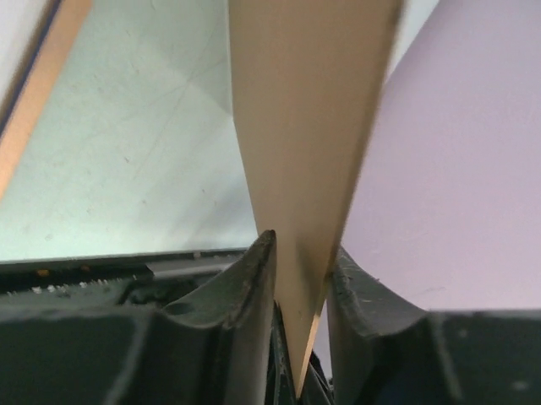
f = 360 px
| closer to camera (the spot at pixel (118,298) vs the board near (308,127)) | the board near (308,127) |
